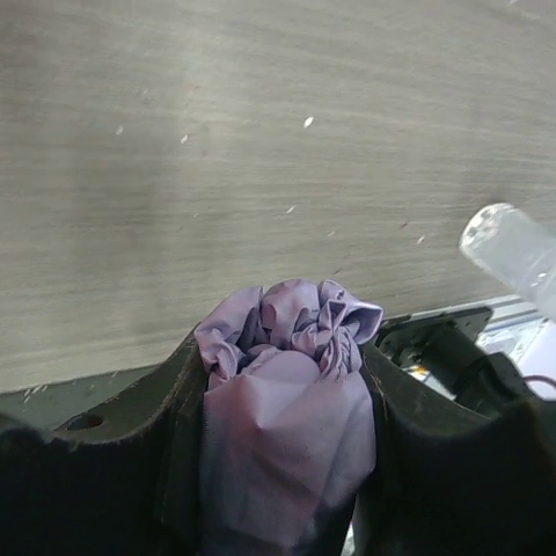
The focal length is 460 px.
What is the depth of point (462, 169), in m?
0.40
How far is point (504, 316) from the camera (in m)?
0.64
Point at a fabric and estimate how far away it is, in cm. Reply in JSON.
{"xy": [287, 440], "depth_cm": 8.2}
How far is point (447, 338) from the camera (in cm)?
51.9
